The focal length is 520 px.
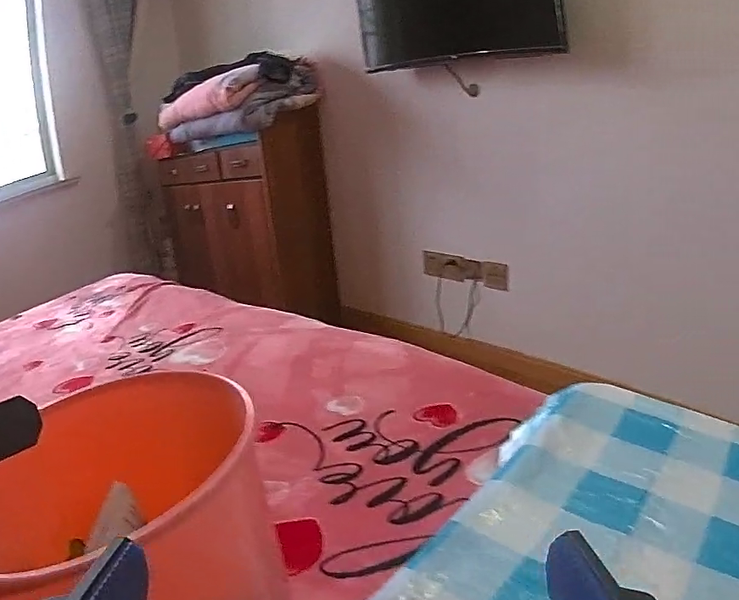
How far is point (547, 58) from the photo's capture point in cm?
133.8

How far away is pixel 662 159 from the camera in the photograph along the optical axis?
3.959ft

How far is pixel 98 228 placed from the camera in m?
2.484

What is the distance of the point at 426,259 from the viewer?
1899 millimetres

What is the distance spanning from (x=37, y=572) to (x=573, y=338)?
161.1cm

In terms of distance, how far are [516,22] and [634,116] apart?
40.5 centimetres

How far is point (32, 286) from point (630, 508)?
8.865ft

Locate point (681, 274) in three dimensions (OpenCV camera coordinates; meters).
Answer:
(0.854, -0.107, 1.259)

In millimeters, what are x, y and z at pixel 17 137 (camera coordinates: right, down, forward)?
(-1768, -932, 2163)

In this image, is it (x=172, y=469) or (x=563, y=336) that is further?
(x=563, y=336)

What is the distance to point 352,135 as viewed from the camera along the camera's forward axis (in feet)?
6.395

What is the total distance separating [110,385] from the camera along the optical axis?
0.344 m

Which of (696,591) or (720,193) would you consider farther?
(720,193)

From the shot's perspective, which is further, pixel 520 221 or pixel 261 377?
pixel 520 221

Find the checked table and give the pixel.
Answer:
(608, 549)

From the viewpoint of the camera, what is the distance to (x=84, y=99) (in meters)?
2.301

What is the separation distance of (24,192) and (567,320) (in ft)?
8.100

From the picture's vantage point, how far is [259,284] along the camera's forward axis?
7.069ft
